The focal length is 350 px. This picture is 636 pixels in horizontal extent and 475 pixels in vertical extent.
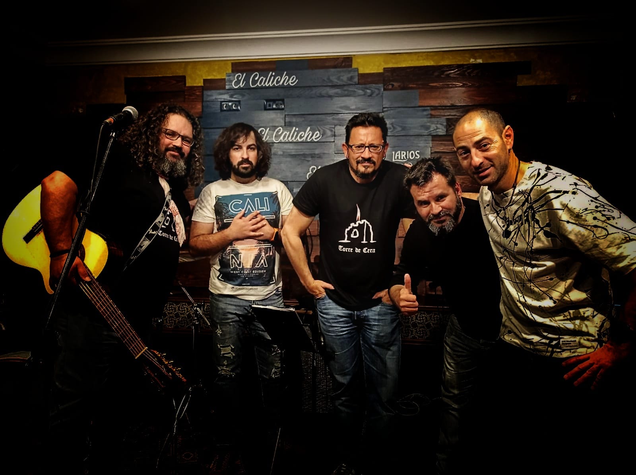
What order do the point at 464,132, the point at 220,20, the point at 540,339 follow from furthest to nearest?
the point at 220,20 → the point at 464,132 → the point at 540,339

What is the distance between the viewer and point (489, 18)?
2.62m

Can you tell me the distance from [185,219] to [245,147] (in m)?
0.76

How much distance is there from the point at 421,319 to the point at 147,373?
1934 millimetres

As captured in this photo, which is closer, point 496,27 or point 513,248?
point 513,248

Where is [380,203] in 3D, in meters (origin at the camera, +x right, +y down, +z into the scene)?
(0.46, -0.25, 2.57)

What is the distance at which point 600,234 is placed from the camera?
1.68 meters

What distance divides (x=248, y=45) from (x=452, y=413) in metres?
3.18

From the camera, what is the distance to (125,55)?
9.87ft

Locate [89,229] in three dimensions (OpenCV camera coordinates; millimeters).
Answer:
(-1452, -52, 2207)

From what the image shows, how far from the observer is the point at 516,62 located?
263cm

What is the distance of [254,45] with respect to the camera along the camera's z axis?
113 inches

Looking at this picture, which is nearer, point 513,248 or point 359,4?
point 513,248

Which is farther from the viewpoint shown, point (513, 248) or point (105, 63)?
point (105, 63)

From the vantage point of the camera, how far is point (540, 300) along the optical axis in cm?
193

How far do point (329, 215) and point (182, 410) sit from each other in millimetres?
1858

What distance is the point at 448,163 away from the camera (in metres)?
2.64

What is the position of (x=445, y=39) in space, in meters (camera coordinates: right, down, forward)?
(0.99, -1.54, 2.70)

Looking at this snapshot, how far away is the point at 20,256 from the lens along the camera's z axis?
87.2 inches

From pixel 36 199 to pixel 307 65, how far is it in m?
2.15

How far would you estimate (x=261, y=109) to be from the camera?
2859 millimetres

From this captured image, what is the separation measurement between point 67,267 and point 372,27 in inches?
105

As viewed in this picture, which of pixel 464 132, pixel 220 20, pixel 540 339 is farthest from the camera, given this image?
pixel 220 20
